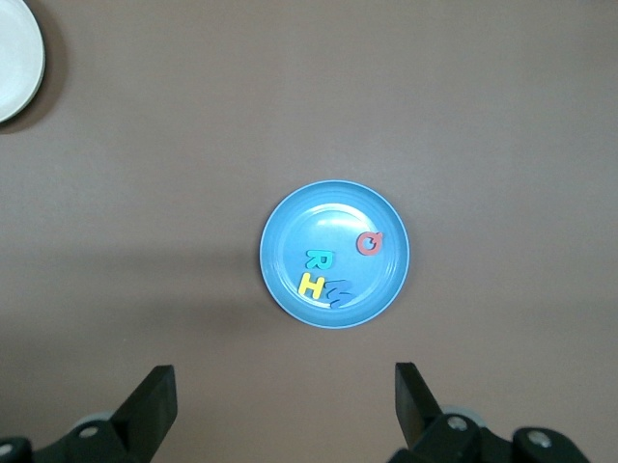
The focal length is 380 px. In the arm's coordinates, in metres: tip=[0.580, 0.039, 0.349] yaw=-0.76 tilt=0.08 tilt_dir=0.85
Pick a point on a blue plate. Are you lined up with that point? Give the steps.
Blue plate: at (333, 246)
Where the gripper would land: (301, 267)
Gap right in the picture: about 0.044 m
Gap up in the picture: about 0.028 m
Picture right, in the arm's axes = (cos(yaw), sin(yaw)) = (cos(-0.76), sin(-0.76)) = (0.725, -0.689)
Picture up, in the arm's axes = (-sin(yaw), cos(yaw)) = (0.689, 0.725)
Move = gap right * picture right + gap up * picture up = 0.044 * (0.725, -0.689) + 0.028 * (0.689, 0.725) = (0.051, -0.010) m
Target = tip + move = (0.580, 0.039) + (0.051, -0.010) = (0.631, 0.029) m
Distance to move = sqrt(0.051^2 + (-0.010)^2) = 0.052 m
Lined up (within 0.02 m)? 0.052 >= 0.02, so no
